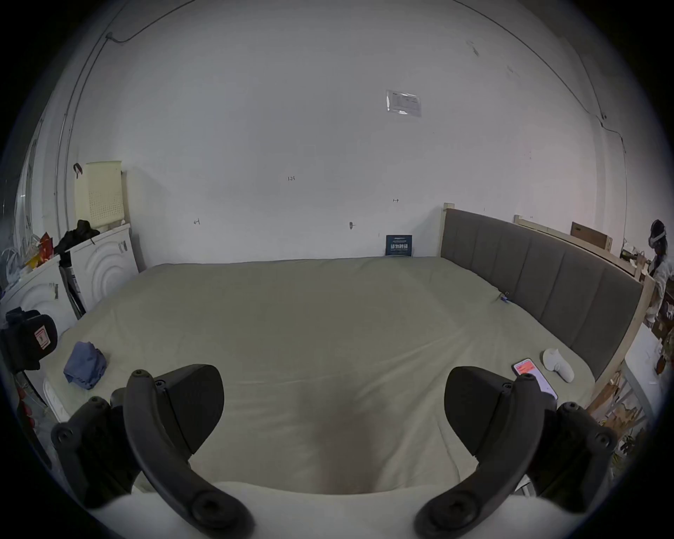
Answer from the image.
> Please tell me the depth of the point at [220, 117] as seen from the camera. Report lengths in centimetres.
81.9 centimetres.
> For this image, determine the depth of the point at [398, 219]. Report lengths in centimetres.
116.8 centimetres.
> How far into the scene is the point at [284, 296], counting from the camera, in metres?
0.726 metres.
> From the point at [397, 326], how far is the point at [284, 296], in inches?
16.4 inches.
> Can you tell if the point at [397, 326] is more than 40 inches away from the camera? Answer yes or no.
No.
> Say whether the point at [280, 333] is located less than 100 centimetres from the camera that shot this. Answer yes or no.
Yes.
